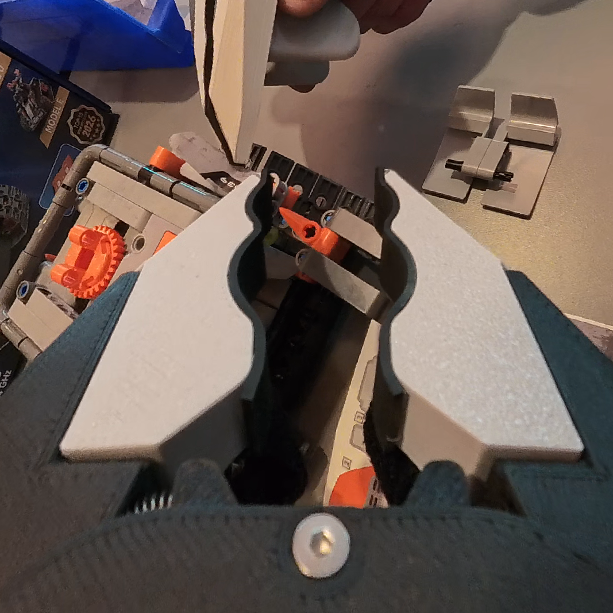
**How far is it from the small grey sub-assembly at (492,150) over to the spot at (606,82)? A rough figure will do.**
Straight line: 64 mm.

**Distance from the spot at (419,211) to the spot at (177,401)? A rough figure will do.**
About 69 mm, straight-line.

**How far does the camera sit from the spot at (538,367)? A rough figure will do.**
The spot at (538,367) sits about 75 mm away.

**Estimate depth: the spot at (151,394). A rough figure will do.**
That's 74 mm.

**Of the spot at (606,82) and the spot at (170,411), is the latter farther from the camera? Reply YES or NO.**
NO

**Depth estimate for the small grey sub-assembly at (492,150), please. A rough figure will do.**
214 mm, roughly.

